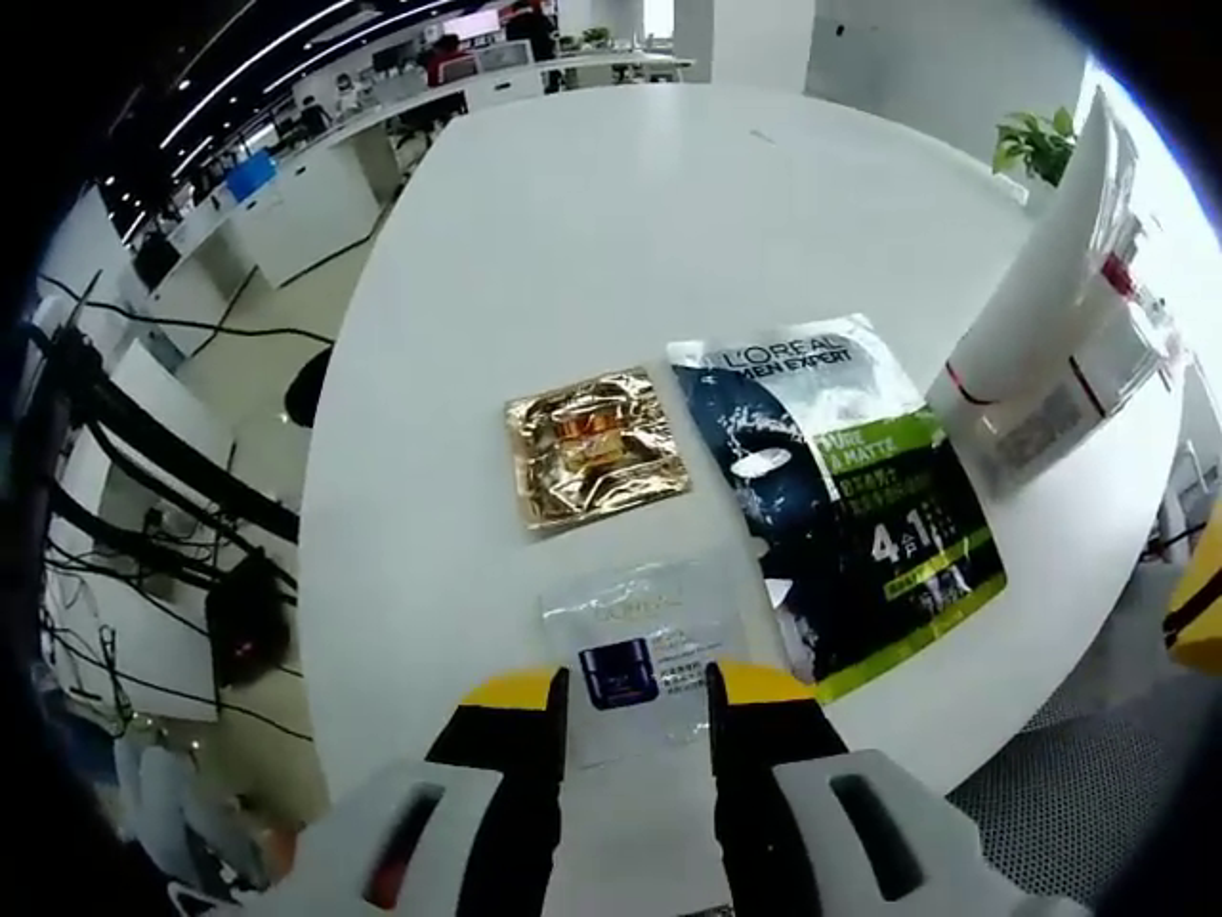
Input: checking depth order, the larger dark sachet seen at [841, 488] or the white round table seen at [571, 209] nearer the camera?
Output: The larger dark sachet
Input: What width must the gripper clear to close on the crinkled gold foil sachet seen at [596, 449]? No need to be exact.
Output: Approximately 6 cm
